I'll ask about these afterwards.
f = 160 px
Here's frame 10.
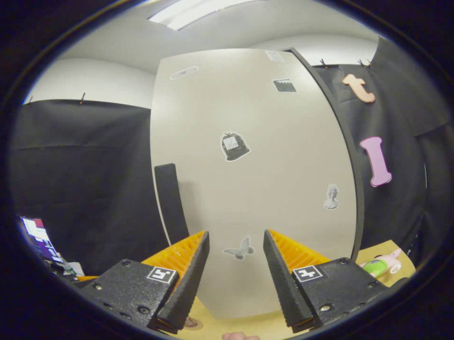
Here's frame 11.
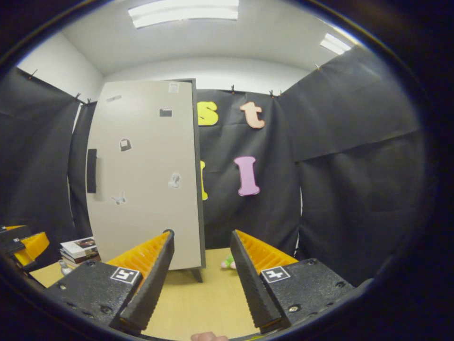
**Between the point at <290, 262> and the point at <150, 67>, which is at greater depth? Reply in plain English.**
The point at <150, 67> is deeper.

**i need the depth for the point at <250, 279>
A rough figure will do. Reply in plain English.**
Its depth is about 3 inches.

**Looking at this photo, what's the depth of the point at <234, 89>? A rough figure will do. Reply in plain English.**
Somewhere near 46 inches.

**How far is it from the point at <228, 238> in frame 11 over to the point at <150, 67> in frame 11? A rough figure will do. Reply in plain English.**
Looks like 82 inches.

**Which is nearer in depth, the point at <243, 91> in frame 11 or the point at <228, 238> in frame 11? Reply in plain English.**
The nearer one is the point at <228, 238> in frame 11.

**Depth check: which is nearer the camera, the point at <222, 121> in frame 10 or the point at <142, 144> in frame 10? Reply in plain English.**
the point at <222, 121> in frame 10

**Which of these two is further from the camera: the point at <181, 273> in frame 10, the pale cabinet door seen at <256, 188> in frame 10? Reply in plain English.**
The pale cabinet door seen at <256, 188> in frame 10 lies farther out.

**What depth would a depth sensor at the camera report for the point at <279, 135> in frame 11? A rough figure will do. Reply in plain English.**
It's roughly 43 inches from the lens.

